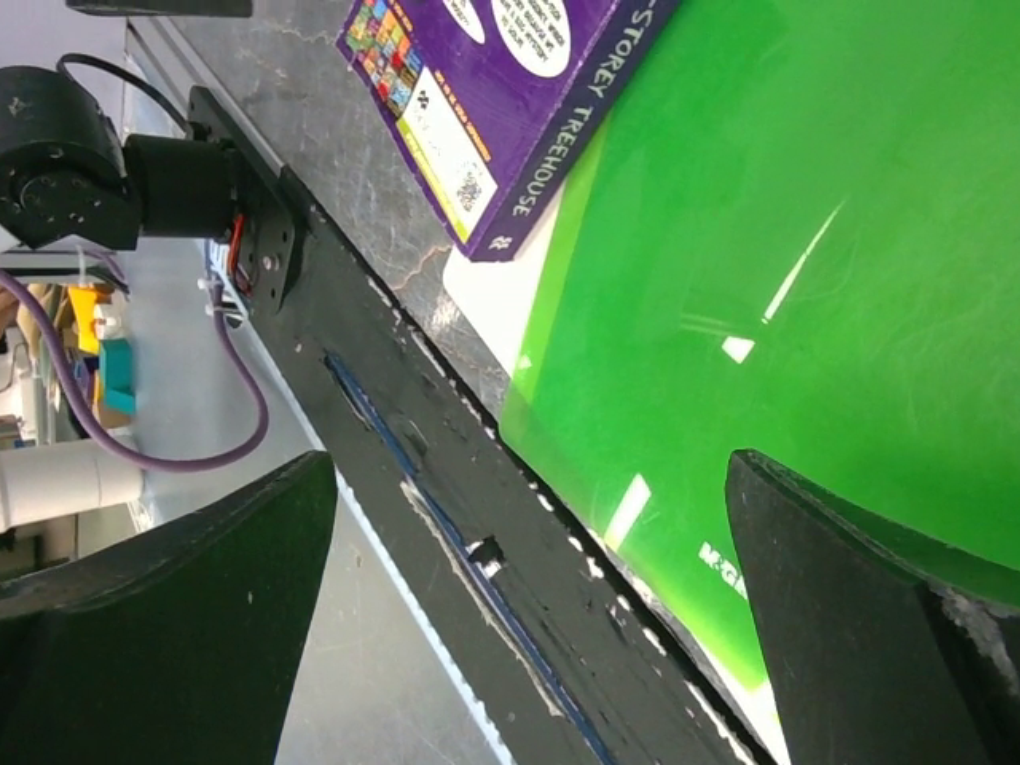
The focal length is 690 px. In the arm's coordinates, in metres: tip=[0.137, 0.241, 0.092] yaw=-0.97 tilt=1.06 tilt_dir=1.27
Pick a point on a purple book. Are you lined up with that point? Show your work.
Purple book: pixel (496, 75)
Where the gripper would land if lowered straight down: (713, 421)
Gap right in the image ~ -0.078 m
Gap up in the image ~ 0.108 m
Image right, in the arm's axes = (cos(yaw), sin(yaw)) = (cos(-0.97), sin(-0.97)) = (0.565, -0.825)
Image up, in the arm's axes = (-sin(yaw), cos(yaw)) = (0.825, 0.565)
Move = gap right * image right + gap up * image up = -0.078 * (0.565, -0.825) + 0.108 * (0.825, 0.565) = (0.045, 0.125) m
Target = tip + move = (0.137, 0.241) + (0.045, 0.125) = (0.182, 0.366) m
Distance to move = sqrt(0.045**2 + 0.125**2) = 0.133 m
Lined up (within 0.02 m)? 0.133 >= 0.02, so no
